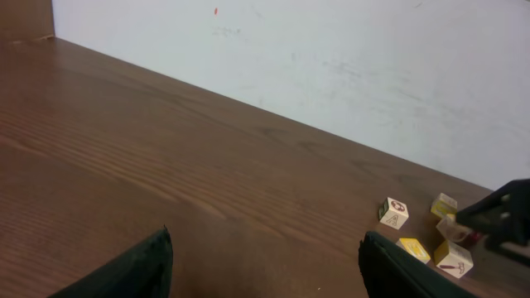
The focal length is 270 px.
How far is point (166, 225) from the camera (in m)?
0.286
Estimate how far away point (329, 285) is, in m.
0.286
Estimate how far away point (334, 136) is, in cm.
60.7
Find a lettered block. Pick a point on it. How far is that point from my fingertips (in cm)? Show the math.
Where the fingertips would meet: at (264, 244), depth ≈ 9.5 cm
Lettered block: at (392, 210), depth ≈ 38.5 cm
Forward = object depth - fingertip depth = 38.5 - 9.5 = 29.0 cm
Right of the fingertips ≈ 18.2 cm
Down from the fingertips ≈ 5.4 cm
Total distance = √(forward² + right² + down²) = √(29.0² + 18.2² + 5.4²) = 34.7 cm
